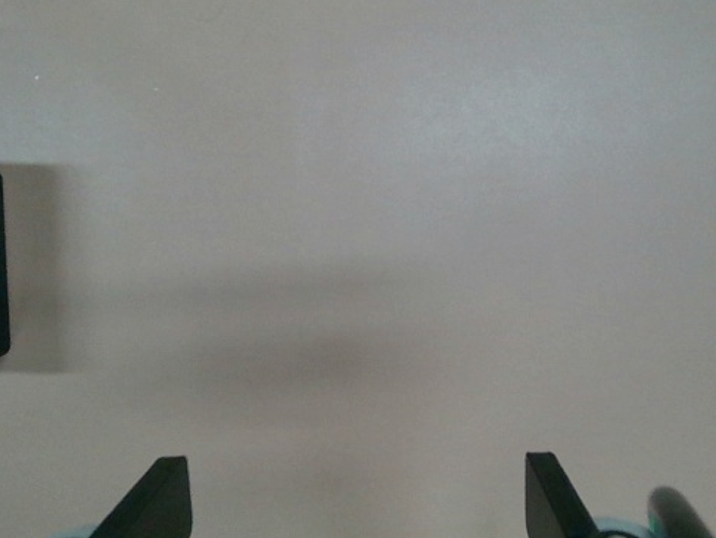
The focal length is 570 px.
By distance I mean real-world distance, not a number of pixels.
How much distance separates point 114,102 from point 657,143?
0.610 metres

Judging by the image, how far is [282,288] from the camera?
66.9 cm

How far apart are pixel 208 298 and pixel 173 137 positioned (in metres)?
0.187

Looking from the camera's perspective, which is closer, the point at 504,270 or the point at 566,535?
the point at 566,535

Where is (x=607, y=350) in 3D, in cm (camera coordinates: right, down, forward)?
(29.0, 9.4, 64.5)

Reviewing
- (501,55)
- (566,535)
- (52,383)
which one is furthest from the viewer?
(52,383)

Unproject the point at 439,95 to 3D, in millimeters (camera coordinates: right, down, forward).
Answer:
(91, -192, 620)

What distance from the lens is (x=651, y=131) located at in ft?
1.983

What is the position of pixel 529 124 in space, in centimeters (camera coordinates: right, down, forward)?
(19.0, -16.0, 61.6)

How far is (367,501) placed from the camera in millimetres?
698

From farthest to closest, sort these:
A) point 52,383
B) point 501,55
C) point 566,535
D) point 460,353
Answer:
point 52,383, point 460,353, point 501,55, point 566,535

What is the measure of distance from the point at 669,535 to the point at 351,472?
52.6 centimetres

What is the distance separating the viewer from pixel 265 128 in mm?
643

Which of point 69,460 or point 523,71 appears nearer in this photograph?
point 523,71

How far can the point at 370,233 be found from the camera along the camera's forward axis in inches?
25.59

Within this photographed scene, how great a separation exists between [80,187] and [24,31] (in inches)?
7.15

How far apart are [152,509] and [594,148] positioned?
0.602 metres

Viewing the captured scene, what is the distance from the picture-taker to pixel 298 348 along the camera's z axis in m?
0.678

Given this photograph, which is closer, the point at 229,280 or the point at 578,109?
the point at 578,109

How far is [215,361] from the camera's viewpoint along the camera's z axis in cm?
69.0

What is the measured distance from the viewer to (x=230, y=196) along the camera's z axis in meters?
0.658

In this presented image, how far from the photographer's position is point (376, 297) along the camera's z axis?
66.0 cm

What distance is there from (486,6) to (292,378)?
18.64 inches
